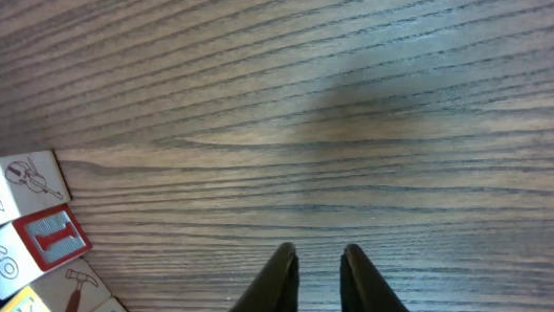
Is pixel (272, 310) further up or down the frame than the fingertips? Down.
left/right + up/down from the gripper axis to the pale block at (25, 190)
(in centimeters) Left by 14.7 cm / down by 2.3 cm.
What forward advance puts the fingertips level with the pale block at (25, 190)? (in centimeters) 7.0 cm.
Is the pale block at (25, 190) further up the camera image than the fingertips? Yes.
